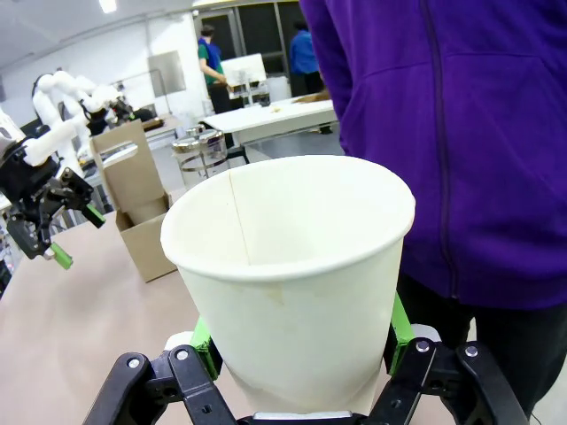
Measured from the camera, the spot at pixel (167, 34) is 449 centimeters away.
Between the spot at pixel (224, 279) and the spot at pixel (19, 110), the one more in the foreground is the spot at pixel (224, 279).
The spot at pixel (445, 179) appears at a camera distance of 25 centimeters.
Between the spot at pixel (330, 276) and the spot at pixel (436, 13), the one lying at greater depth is the spot at pixel (436, 13).
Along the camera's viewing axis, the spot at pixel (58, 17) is 305 centimeters out.
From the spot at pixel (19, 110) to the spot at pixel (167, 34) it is 288 centimeters.
